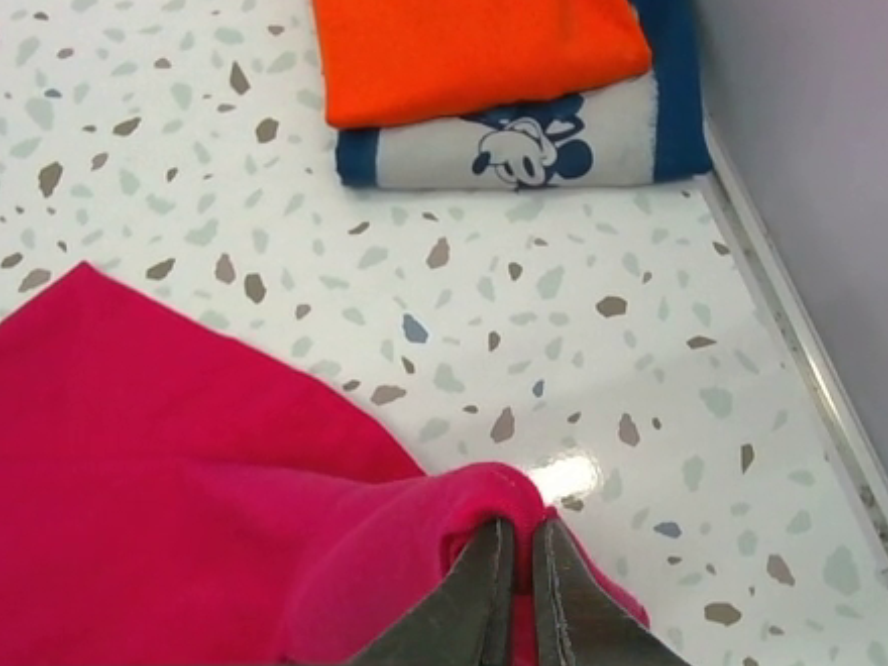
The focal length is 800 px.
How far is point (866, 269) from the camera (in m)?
0.46
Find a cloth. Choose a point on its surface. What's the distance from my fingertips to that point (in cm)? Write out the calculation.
Where the fingertips would meet: pixel (523, 537), depth ≈ 14.9 cm
Cloth: pixel (430, 31), depth ≈ 47.1 cm
Ahead = object depth - fingertip depth = 47.1 - 14.9 = 32.2 cm
Right of the fingertips ≈ -5.8 cm
Down from the fingertips ≈ -26.4 cm
Total distance = √(ahead² + right² + down²) = √(32.2² + (-5.8)² + (-26.4)²) = 42.0 cm
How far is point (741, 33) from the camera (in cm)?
50.6
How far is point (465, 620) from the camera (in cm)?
9.4
